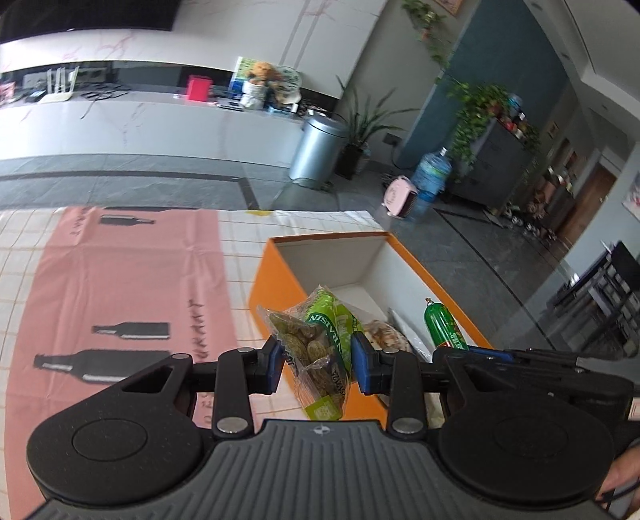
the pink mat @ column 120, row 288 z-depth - 31.7 centimeters
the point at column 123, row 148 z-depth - 123.6 centimeters
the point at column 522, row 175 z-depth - 276.7 centimeters
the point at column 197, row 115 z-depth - 132.1 centimeters
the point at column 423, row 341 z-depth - 42.3 centimeters
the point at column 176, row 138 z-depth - 135.3 centimeters
